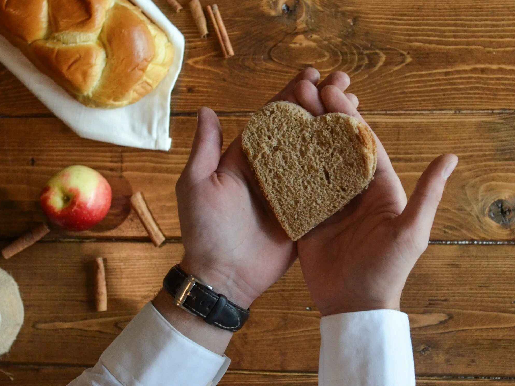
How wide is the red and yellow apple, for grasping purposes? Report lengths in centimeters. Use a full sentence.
The width across the red and yellow apple works out to 6.6 centimetres.
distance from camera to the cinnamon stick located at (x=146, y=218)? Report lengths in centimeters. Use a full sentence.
The cinnamon stick located at (x=146, y=218) is at a depth of 60.7 centimetres.
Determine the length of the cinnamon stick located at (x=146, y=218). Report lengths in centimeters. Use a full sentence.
From one end to the other, the cinnamon stick located at (x=146, y=218) is roughly 5.5 centimetres.
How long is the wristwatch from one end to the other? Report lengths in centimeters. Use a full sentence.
The overall length of the wristwatch works out to 6.8 centimetres.
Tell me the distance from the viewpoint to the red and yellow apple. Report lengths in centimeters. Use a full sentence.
Looking through the camera, the red and yellow apple is about 58.1 centimetres away.
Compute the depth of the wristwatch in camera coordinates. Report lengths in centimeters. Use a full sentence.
The wristwatch sits 47.4 centimetres from the camera.
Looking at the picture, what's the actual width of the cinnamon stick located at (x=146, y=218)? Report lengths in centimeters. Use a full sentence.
Edge to edge, the cinnamon stick located at (x=146, y=218) spans 1.2 centimetres.
